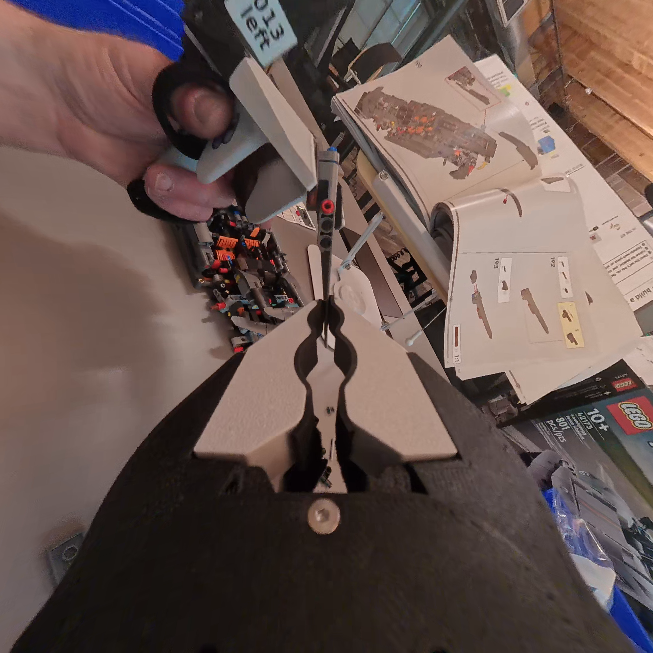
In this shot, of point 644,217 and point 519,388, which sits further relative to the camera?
point 644,217

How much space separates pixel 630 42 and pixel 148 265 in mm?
6009

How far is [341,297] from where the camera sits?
468 mm

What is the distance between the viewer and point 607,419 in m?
0.368

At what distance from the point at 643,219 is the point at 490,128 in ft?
9.943

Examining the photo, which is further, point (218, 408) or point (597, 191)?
point (597, 191)

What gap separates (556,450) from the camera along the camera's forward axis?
1.324ft

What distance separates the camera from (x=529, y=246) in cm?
33.5

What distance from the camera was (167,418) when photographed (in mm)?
71

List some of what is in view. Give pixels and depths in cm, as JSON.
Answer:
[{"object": "main lego build", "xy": [244, 268], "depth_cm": 30.2}, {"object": "open instruction booklet", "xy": [495, 177], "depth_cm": 36.1}, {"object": "lego box", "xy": [600, 424], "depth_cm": 37.2}]

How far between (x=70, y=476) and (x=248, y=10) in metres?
0.314

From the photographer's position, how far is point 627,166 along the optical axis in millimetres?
4956

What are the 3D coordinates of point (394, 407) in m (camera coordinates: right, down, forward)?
(0.019, 0.022, 0.075)

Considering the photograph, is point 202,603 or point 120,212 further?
point 120,212

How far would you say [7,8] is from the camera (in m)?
0.145

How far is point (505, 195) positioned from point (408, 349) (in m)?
0.316

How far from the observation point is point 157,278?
27.4 cm

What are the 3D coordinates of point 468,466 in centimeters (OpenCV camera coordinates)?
(3.2, 3.1, 6.2)
